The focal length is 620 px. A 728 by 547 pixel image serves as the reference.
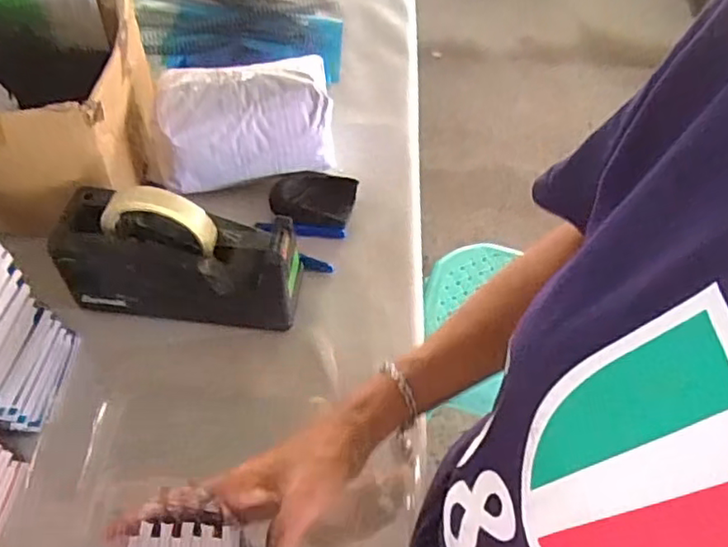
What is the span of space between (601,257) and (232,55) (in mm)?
663

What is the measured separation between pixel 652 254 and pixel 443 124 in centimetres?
173.6

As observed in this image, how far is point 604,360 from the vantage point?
0.776ft

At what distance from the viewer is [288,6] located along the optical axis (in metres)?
0.85

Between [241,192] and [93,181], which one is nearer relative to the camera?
[93,181]

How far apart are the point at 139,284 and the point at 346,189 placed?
24.0cm

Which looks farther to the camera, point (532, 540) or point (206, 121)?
point (206, 121)

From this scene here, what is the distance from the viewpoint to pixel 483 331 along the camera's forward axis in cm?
40.8

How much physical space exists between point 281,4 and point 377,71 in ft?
0.55

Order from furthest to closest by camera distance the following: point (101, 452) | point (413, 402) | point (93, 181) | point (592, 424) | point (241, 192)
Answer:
point (241, 192) → point (93, 181) → point (101, 452) → point (413, 402) → point (592, 424)

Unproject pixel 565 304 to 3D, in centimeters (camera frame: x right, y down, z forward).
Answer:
(8.6, 1.3, 26.2)

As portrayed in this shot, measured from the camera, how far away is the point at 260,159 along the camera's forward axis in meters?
0.62

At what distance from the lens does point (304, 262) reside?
60.7 cm

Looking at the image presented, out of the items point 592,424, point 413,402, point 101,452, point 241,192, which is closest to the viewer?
point 592,424

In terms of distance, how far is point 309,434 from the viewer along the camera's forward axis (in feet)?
1.28

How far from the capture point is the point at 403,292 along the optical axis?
0.60 meters

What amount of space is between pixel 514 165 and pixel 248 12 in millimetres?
1232

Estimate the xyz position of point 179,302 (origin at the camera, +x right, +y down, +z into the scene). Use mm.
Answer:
(-163, 26, 546)

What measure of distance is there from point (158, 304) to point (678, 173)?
0.45 m

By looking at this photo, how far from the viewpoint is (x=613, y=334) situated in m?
0.23

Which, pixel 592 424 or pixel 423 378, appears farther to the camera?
pixel 423 378

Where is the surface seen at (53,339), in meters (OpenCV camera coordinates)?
(-0.259, 0.055, 0.514)

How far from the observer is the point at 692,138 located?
0.23 metres
